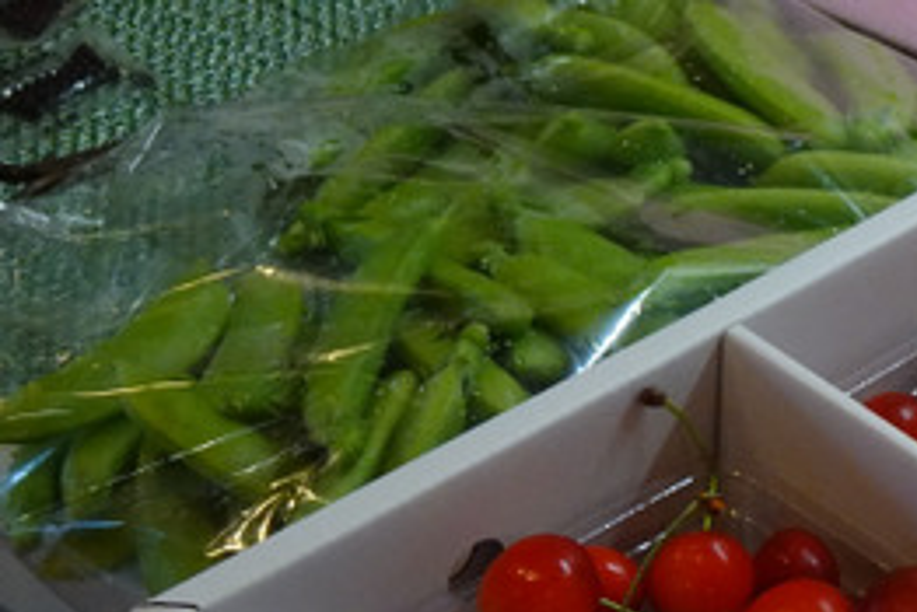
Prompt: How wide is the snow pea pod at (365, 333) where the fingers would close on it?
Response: 17 mm

